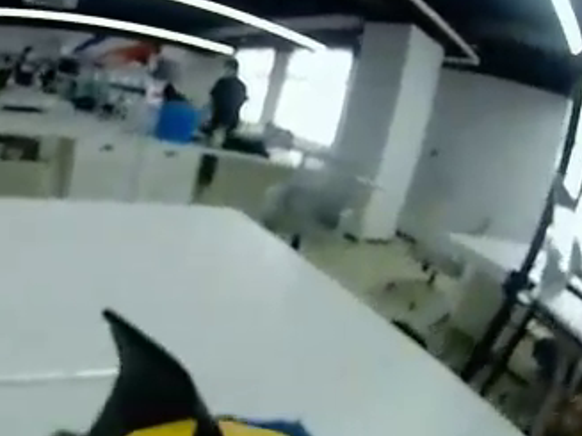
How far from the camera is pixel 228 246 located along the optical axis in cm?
80.4

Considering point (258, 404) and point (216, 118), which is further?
point (216, 118)

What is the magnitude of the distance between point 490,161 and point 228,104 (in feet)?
11.092

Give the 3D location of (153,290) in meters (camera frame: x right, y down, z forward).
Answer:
(-0.203, 0.108, 0.530)

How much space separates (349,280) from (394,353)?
2.456 m

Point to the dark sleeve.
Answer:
(137,365)

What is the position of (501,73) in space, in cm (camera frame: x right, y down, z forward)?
(283.4, -191.3, 415.9)

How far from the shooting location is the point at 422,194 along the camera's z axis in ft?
16.540

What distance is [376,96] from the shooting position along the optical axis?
441.5 centimetres

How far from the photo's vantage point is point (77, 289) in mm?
465

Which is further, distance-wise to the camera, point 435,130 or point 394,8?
point 435,130

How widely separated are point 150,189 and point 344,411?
204.0 centimetres

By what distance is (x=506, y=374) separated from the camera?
2.263 meters

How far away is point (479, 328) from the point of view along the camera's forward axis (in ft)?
7.930

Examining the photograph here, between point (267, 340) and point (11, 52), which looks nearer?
point (267, 340)

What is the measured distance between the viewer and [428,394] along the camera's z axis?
48.6 centimetres

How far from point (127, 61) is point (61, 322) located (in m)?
6.591

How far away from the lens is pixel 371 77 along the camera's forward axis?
4.490 meters
